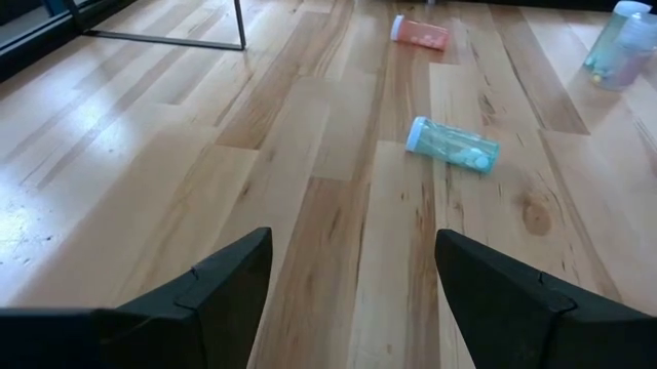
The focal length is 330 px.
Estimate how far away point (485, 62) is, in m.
0.36
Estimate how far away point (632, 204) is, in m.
0.23
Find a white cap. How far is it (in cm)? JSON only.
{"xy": [400, 16], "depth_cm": 37.8}
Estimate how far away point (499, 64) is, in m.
0.36
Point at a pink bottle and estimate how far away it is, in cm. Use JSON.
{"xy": [421, 34], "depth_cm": 37.7}
